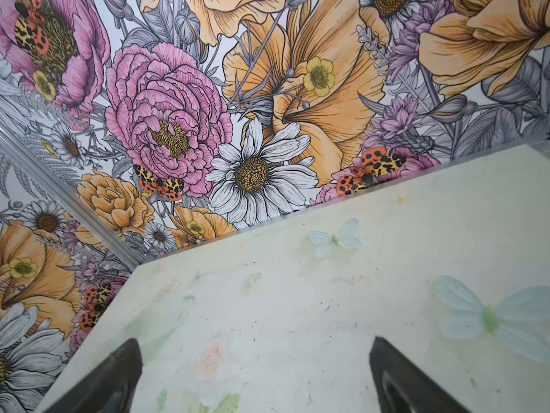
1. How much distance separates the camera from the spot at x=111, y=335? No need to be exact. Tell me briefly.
I'd say 23 in.
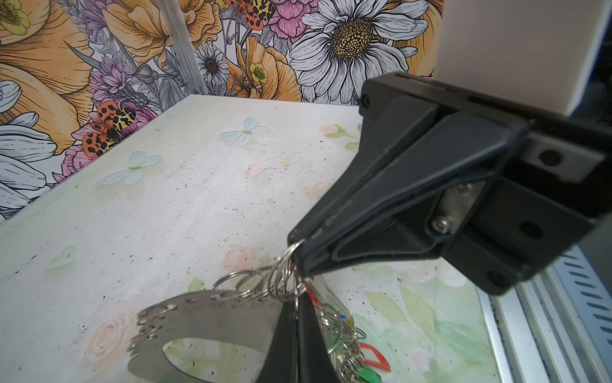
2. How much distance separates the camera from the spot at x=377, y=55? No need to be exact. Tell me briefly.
I'd say 22 in.
